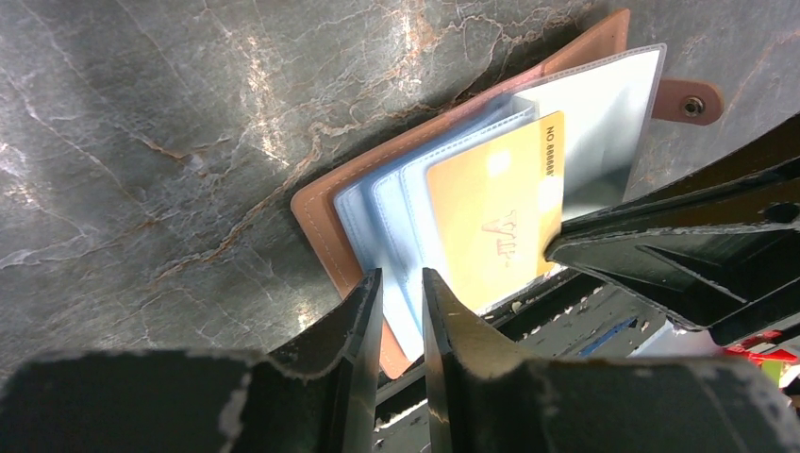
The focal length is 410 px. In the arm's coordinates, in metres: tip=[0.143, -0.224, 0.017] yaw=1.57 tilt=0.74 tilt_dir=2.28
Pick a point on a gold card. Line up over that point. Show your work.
Gold card: at (495, 186)
Spot straight below the gripper: (399, 277)
Gap right in the image ≈ 0.036 m
Gap up in the image ≈ 0.031 m
Image right, in the arm's axes = (cos(yaw), sin(yaw)) = (cos(1.57), sin(1.57)) = (0.001, 1.000)
Image up, in the arm's axes = (-sin(yaw), cos(yaw)) = (-1.000, 0.001)
Move = gap right · image right + gap up · image up = 0.036 · (0.001, 1.000) + 0.031 · (-1.000, 0.001) = (-0.031, 0.036) m
Goal = tip + move = (0.143, -0.224) + (-0.031, 0.036) = (0.112, -0.188) m
Distance to move = √((-0.031)² + 0.036²) = 0.048 m
Already lined up (within 0.02 m)? 0.048 ≥ 0.02, so no
